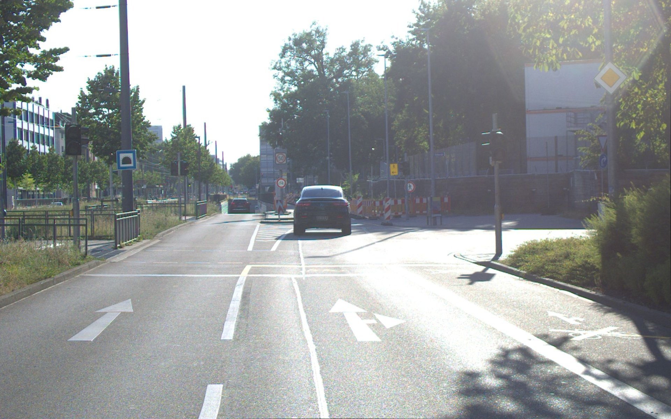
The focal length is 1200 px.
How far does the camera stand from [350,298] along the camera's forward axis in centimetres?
1749

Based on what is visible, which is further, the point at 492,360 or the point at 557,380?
the point at 492,360

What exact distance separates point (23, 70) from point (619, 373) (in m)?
12.9

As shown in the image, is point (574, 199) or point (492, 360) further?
point (574, 199)

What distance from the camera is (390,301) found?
56.1ft

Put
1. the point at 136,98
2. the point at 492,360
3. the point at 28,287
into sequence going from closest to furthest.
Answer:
the point at 492,360
the point at 28,287
the point at 136,98

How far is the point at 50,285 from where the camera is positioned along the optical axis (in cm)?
1836

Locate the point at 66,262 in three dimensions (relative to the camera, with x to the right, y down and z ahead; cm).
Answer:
(-514, 109, 2312)

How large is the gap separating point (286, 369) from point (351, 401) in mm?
1690

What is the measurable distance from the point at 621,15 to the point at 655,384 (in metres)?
16.8

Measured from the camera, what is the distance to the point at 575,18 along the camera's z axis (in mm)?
23057

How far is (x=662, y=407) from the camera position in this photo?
869 cm

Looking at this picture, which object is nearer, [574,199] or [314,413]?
[314,413]

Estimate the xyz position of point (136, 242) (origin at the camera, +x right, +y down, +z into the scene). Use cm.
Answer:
(-560, 106, 3409)

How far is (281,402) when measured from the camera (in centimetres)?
874

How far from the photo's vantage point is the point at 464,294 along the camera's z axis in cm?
1795

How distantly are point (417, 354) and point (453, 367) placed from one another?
0.96m

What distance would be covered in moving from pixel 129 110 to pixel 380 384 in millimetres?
38137

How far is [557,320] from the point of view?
577 inches

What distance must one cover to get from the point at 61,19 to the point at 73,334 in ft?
26.1

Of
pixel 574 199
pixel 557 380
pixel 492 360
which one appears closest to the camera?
pixel 557 380

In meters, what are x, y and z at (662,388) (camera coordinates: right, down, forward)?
(2.61, 1.45, 9.51)

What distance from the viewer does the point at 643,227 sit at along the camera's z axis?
16.2 meters
